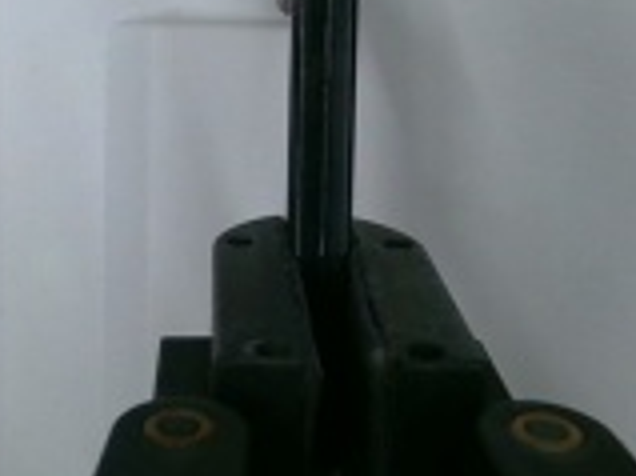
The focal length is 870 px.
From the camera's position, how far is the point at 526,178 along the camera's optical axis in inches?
8.18

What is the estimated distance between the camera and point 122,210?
7.66 inches

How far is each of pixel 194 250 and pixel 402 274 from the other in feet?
0.358

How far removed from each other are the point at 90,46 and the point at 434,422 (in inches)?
5.55

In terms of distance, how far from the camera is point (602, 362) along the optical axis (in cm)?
21.5

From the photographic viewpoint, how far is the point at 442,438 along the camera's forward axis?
7.8 cm

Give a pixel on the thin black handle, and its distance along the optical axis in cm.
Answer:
[326, 42], 9.4 cm

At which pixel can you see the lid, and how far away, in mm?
(574,42), 206 mm

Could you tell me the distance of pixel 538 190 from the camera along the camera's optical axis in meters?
0.208

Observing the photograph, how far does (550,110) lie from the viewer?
0.207m

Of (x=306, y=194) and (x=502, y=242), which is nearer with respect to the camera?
(x=306, y=194)

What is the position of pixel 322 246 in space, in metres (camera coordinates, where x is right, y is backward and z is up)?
(0.000, -0.098, -0.001)

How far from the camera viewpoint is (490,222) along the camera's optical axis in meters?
0.207

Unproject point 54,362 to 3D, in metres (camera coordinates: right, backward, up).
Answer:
(-0.061, -0.195, -0.029)

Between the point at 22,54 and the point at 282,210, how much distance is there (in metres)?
0.068

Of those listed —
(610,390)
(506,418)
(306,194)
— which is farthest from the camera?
(610,390)

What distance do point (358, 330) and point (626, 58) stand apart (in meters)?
0.148

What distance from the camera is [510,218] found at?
0.208 metres

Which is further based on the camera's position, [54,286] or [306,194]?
[54,286]
